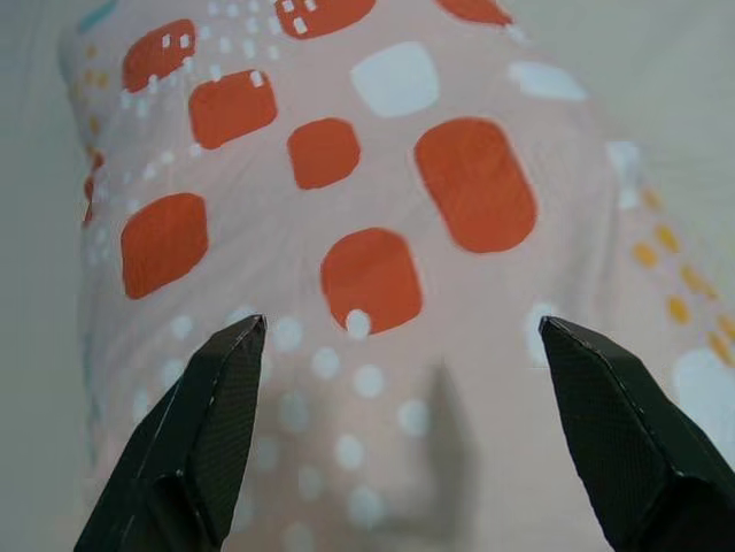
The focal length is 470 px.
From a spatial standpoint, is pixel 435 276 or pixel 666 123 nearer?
pixel 435 276

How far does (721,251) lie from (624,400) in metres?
0.345

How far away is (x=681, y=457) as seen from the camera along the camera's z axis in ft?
0.219

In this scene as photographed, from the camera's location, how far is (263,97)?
26.7 cm

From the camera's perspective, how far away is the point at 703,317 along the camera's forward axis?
0.652ft

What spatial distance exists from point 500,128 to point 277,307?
13.6 centimetres

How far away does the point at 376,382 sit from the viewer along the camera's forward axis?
18.4 cm

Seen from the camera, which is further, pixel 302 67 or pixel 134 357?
pixel 302 67

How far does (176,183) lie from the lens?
256mm

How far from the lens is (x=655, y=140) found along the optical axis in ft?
1.318

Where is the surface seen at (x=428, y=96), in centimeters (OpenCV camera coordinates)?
(3.3, -8.9, 24.2)

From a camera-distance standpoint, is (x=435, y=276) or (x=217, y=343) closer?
(x=217, y=343)

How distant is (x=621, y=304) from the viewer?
0.194 m

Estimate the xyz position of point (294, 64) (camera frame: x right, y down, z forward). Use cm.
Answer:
(-4.2, -12.0, 27.5)

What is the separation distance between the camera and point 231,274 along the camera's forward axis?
0.710 feet

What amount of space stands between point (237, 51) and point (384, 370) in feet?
0.746

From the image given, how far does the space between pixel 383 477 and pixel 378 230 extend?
0.102 meters

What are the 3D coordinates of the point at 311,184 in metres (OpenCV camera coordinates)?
(-0.027, -0.041, 0.229)

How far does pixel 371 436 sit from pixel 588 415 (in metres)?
0.103

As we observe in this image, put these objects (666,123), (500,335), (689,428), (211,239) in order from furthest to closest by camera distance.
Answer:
(666,123)
(211,239)
(500,335)
(689,428)

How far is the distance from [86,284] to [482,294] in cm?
22.9

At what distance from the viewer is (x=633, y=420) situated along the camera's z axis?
74 millimetres

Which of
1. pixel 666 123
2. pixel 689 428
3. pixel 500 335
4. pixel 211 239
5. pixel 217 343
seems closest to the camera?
pixel 689 428
